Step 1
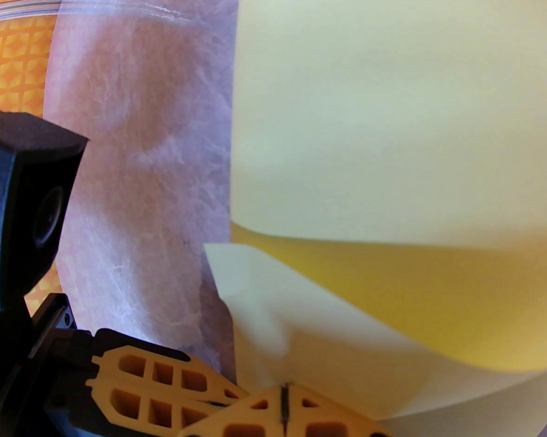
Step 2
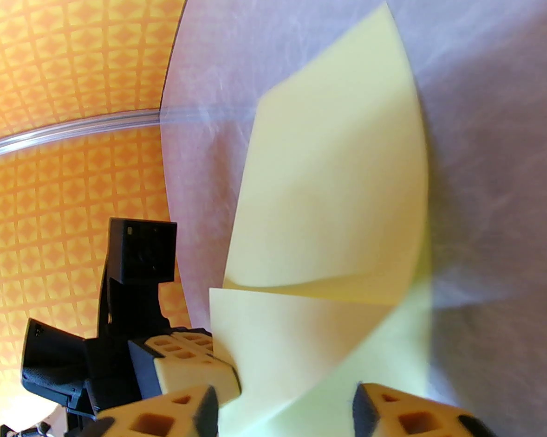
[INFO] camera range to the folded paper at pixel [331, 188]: 12.2cm.
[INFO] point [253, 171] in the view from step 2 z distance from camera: 18.4cm.
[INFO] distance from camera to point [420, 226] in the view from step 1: 5.6cm.
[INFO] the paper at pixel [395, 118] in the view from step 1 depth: 5.5cm.
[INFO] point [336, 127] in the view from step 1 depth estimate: 6.5cm.
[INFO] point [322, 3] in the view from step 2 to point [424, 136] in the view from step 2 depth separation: 2.8cm.
